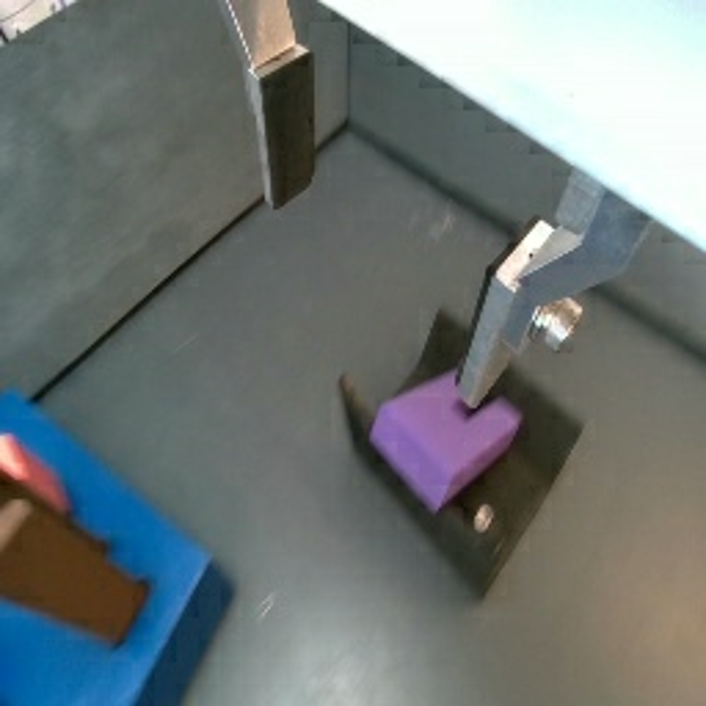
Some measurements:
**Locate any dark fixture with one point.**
(530, 503)

